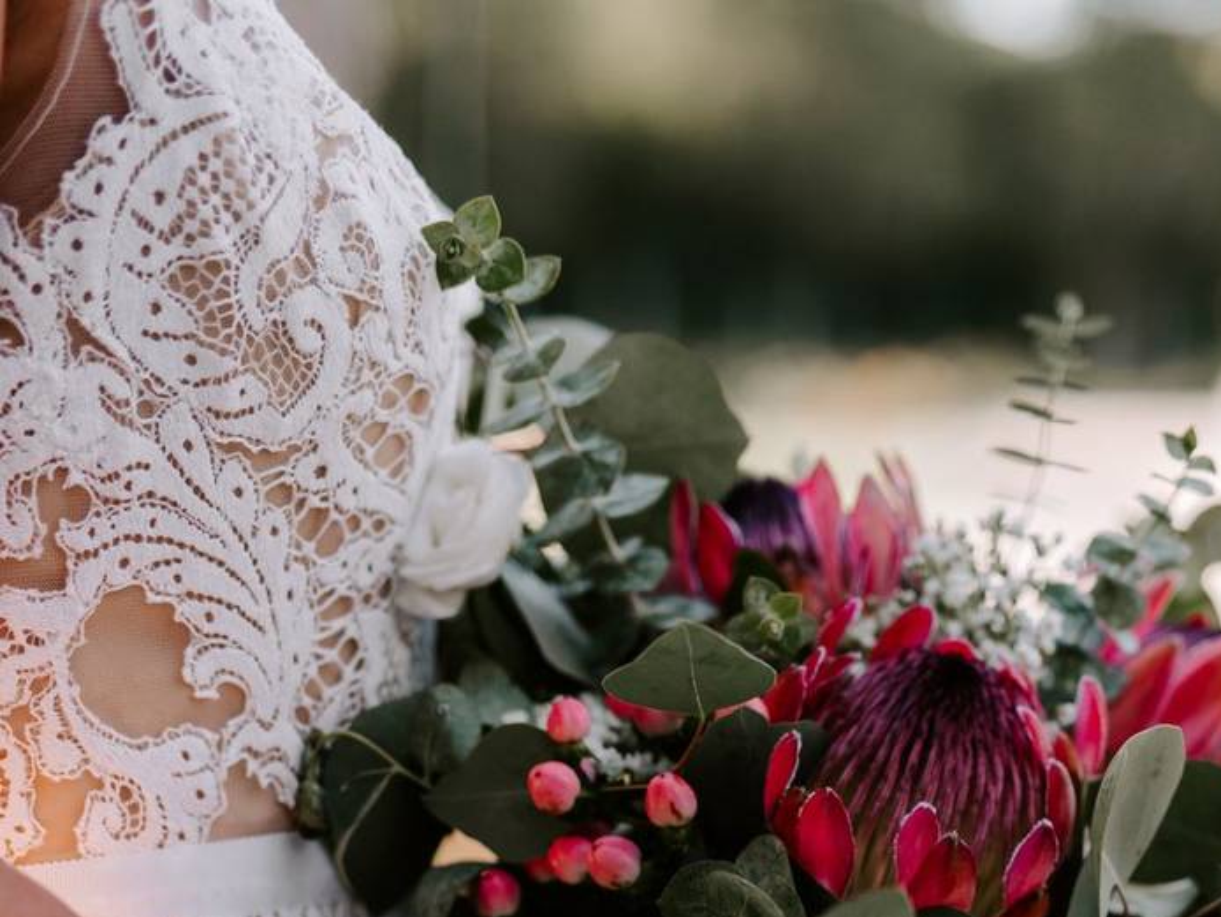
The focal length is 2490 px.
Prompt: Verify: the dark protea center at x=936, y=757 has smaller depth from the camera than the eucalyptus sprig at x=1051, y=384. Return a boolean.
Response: true

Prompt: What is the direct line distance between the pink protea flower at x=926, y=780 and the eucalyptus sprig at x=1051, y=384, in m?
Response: approx. 0.19 metres

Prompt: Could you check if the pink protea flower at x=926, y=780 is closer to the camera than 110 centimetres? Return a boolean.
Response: true

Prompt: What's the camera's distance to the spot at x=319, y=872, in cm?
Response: approx. 76 centimetres

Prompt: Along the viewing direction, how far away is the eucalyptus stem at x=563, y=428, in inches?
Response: approx. 31 inches

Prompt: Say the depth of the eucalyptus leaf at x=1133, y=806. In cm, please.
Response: approx. 68 centimetres

